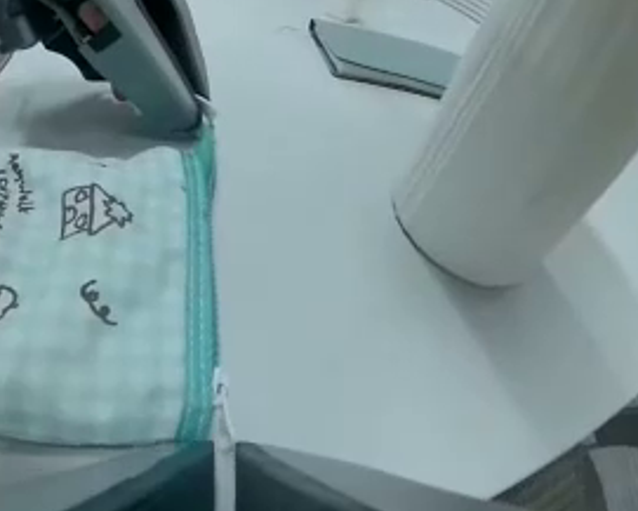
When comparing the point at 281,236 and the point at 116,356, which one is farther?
the point at 281,236

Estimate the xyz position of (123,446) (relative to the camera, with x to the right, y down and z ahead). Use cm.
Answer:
(-5.7, 6.0, 8.9)

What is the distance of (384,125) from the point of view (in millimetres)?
279

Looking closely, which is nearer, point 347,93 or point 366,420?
point 366,420

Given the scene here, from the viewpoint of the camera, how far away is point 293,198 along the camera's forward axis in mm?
191

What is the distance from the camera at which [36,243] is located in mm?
94

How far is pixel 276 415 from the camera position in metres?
0.117

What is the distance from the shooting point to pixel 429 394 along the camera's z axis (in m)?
0.141

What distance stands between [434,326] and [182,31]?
0.211 meters

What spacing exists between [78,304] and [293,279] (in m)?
0.090

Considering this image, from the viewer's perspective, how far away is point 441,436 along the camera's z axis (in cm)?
13.0

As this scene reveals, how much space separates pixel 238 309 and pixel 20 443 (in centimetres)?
9.5

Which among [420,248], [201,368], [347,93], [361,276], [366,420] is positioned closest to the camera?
[201,368]

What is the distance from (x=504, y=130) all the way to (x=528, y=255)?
0.220 ft

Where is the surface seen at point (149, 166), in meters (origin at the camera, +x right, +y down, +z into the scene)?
(-0.070, -0.039, 0.136)

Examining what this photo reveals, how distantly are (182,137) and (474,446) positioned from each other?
0.715 feet

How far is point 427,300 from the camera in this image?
0.566 ft

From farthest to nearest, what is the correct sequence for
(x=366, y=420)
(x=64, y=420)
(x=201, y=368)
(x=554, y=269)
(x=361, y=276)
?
(x=554, y=269), (x=361, y=276), (x=366, y=420), (x=201, y=368), (x=64, y=420)

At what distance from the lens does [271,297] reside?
0.482 feet

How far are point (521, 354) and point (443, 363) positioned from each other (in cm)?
5.0

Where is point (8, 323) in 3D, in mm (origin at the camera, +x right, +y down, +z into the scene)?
(-89, 20, 77)

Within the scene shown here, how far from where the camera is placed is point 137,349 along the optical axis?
9.6 centimetres
